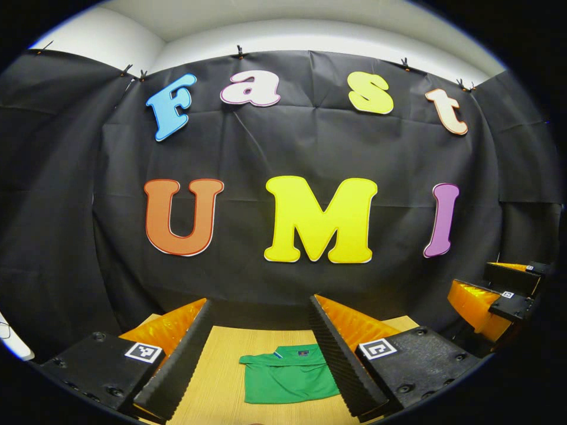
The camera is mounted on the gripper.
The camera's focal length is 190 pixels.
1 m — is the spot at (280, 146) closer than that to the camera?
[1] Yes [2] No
[1] Yes
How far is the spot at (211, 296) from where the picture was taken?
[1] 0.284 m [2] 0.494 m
[2] 0.494 m
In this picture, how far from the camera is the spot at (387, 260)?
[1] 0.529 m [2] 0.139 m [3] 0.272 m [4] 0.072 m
[1] 0.529 m
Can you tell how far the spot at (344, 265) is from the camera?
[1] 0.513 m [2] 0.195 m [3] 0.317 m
[1] 0.513 m
